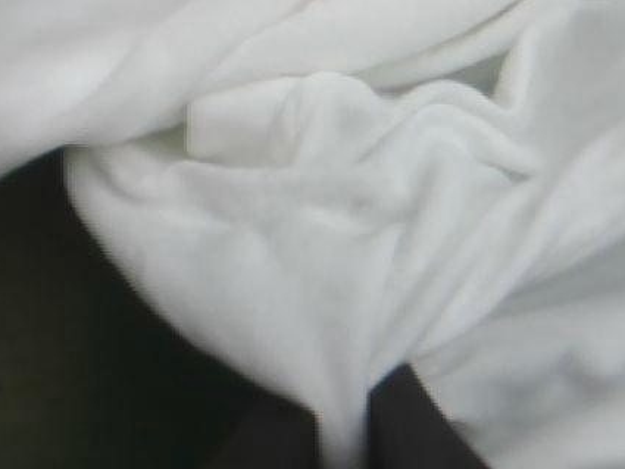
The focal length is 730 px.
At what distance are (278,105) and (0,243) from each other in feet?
0.29

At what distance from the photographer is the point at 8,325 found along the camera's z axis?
0.637ft

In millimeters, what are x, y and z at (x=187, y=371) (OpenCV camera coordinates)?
(-33, 36, 198)

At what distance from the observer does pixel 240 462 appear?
0.08m

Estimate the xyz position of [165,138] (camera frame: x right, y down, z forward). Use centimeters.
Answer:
(-3.1, -2.0, 15.3)

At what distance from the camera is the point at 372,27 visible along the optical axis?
15.7 centimetres

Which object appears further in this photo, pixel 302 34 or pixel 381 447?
pixel 302 34

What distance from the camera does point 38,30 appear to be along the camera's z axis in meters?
0.15

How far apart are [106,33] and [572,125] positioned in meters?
0.11

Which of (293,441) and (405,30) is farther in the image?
(405,30)

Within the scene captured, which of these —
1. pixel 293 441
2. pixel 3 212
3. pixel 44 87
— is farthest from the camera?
pixel 3 212

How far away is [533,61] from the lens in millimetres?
169

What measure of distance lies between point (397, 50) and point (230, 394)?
3.98 inches

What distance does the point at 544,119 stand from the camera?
17.4 cm

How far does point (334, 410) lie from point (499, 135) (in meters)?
0.09

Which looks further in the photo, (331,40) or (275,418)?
(331,40)

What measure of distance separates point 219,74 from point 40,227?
0.07 meters

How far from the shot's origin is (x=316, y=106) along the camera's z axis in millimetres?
149

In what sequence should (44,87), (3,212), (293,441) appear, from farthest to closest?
(3,212)
(44,87)
(293,441)

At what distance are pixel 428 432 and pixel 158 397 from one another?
0.411ft

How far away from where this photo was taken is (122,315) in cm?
19.5

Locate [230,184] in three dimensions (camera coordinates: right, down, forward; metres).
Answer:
(-0.016, -0.010, 0.141)

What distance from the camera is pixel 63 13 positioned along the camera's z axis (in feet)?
0.48
